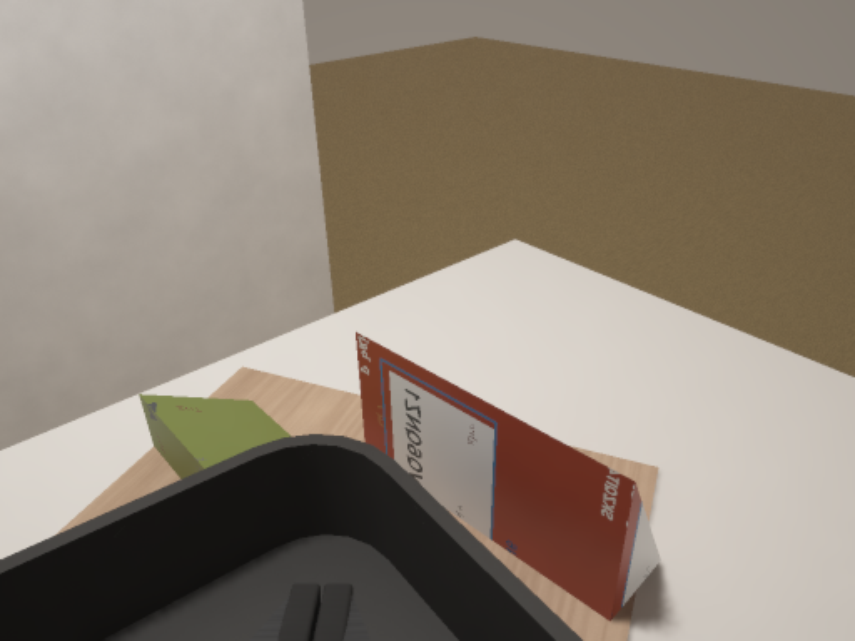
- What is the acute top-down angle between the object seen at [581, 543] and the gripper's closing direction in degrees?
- 44°
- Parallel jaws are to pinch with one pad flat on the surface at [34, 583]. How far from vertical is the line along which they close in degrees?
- 90°
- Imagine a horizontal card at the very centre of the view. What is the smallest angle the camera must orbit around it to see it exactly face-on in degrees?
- 59°
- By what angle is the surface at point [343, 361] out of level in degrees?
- 0°
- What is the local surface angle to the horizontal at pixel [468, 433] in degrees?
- 90°
